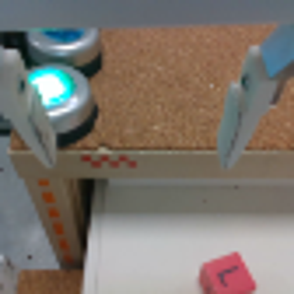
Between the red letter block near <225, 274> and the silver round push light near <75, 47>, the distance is 25 cm.
